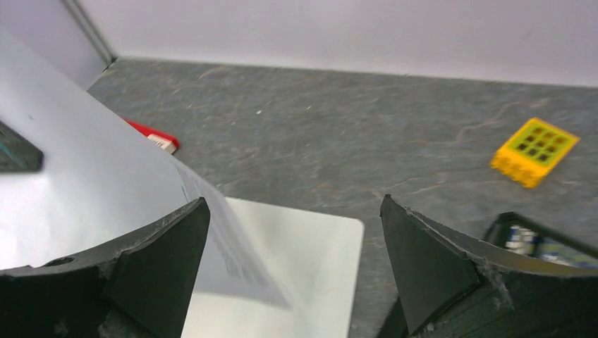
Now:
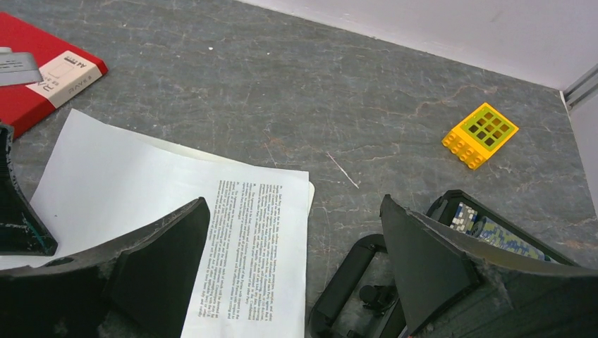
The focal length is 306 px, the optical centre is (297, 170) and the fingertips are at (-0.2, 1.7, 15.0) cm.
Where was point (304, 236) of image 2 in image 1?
[353, 270]
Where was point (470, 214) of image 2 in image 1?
[527, 236]
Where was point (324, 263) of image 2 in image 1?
[381, 298]
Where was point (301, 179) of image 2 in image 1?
[349, 218]
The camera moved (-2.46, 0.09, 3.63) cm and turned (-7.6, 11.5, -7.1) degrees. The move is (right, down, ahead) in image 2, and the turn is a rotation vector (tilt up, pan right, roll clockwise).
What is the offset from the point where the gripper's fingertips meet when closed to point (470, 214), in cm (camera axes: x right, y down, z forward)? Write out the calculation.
Match in image 1: (527, 236)
Lens distortion: small
With the camera's turn undone = (527, 236) rotated by (7.6, -11.5, 7.1) degrees = (433, 210)
Disparity in x = 433 - 470 = -37 px
Pixels from centre = 433 - 297 = 136 px
Depth = (focal length * move right - pixels from centre * move ahead) / disparity = (306 * (-2.46) - 136 * 3.63) / (-37) = (-752.76 - 493.68) / (-37) = -1246.44 / (-37) = 33.7 cm
Right of the camera: about 19.1 cm
Down from the camera: about 5.0 cm
From the fingertips = (right, down, depth) - fingertips = (19.1, 5.0, 33.7) - (-0.2, 1.7, 15.0) = (19.3, 3.3, 18.7) cm
Is that point where the fingertips would close? no
